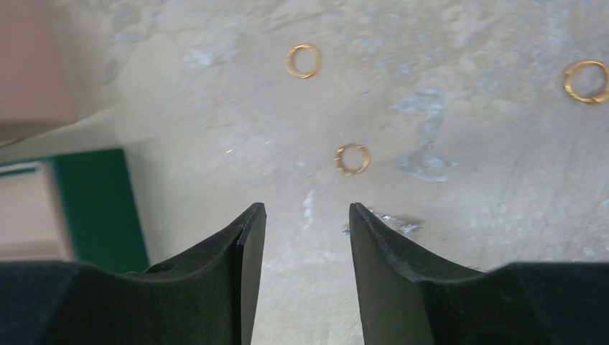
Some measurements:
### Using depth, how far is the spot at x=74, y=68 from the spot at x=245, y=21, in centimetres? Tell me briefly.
Around 15.7 centimetres.

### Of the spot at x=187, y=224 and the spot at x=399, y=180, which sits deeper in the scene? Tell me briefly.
I think the spot at x=187, y=224.

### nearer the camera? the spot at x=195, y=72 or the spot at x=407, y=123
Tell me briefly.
Should be the spot at x=407, y=123.

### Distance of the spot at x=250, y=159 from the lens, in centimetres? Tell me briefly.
The depth is 22.9 centimetres.

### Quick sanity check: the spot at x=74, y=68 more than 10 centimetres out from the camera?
Yes.

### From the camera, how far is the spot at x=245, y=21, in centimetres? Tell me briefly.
The spot at x=245, y=21 sits about 21.4 centimetres away.

